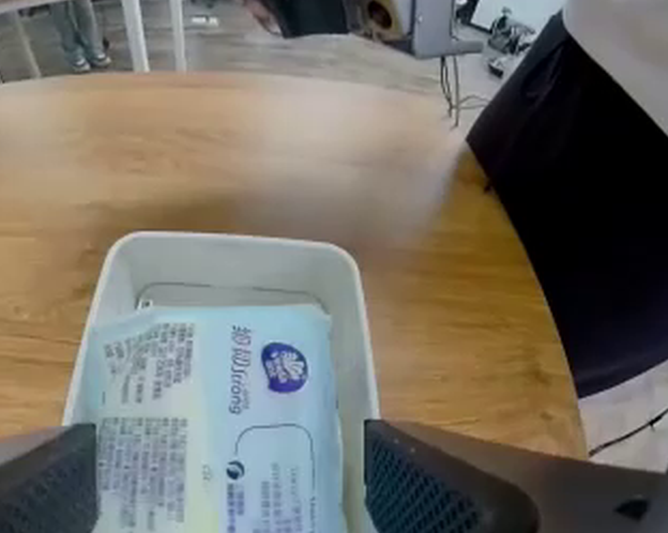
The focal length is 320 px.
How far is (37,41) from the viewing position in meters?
1.70

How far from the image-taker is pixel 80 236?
0.608 ft

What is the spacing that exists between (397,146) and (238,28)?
2838 millimetres

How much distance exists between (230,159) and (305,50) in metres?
2.52

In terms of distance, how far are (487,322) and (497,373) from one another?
40 mm

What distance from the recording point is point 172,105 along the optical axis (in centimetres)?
29.8

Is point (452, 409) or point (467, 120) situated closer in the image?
point (452, 409)

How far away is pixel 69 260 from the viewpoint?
17.4cm

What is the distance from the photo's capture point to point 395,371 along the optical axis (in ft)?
0.69

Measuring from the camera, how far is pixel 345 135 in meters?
0.34

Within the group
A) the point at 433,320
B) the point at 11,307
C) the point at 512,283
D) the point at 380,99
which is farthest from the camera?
the point at 380,99

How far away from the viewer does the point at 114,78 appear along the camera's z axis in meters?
0.31

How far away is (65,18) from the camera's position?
129.4cm

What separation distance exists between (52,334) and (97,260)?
0.06m

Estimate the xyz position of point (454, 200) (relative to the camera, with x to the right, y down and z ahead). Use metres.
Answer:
(0.121, -0.065, 0.326)

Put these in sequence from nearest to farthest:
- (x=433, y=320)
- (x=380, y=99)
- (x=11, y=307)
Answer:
(x=11, y=307) < (x=433, y=320) < (x=380, y=99)

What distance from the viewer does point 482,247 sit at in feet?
0.98

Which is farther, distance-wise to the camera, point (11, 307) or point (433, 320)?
point (433, 320)

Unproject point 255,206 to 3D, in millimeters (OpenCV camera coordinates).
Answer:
(-60, -48, 248)

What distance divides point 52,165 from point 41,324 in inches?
6.48

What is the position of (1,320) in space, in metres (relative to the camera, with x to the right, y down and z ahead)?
(-0.211, 0.036, 0.134)

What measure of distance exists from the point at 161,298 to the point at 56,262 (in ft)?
0.29

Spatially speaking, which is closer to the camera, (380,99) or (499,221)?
(499,221)
